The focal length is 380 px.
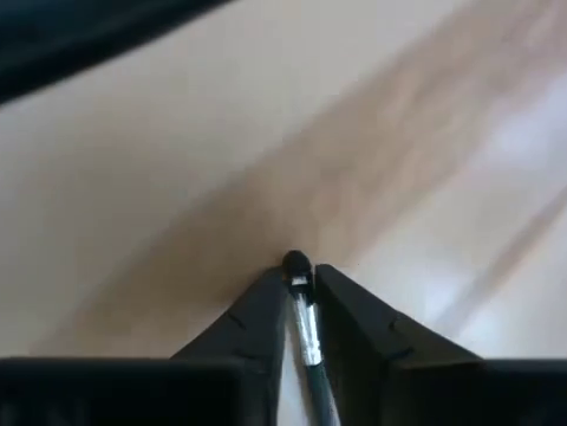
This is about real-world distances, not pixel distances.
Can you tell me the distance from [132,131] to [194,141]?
0.013m

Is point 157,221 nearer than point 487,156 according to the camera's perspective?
Yes

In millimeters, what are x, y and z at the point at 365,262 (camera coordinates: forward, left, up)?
(121, -25, -15)

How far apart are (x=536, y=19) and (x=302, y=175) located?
0.331 ft

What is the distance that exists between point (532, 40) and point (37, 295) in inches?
6.44

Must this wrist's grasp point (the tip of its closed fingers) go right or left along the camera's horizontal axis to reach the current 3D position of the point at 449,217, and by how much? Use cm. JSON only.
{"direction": "right", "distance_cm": 5.2}

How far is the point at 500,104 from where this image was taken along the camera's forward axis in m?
0.136

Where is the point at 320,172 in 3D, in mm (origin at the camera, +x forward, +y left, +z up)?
(103, -10, 11)

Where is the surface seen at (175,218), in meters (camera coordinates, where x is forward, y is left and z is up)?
(0.086, 0.025, -0.001)

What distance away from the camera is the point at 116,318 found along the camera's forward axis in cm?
8.4

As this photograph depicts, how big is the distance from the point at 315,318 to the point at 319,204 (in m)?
0.031

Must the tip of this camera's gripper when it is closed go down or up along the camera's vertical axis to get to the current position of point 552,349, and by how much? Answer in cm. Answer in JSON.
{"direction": "down", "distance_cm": 4.3}

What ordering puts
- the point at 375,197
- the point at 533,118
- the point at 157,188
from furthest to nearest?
1. the point at 533,118
2. the point at 375,197
3. the point at 157,188

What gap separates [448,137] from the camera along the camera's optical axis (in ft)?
0.422

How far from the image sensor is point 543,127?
0.149 m

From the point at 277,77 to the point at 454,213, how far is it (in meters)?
0.081

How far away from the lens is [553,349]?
7.17 inches

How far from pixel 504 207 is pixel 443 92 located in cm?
5.3

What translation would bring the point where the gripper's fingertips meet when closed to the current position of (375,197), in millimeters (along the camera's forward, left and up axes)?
(9, -23, 25)

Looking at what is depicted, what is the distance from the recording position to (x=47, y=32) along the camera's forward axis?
68 mm

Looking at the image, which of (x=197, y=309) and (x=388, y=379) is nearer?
(x=388, y=379)

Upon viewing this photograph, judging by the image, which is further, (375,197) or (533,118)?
(533,118)

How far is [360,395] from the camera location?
0.071m

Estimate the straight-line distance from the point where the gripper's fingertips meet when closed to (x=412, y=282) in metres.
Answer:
0.045

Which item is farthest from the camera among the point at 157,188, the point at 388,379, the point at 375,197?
the point at 375,197

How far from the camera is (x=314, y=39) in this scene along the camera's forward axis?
9.5cm

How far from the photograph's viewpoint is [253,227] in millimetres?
98
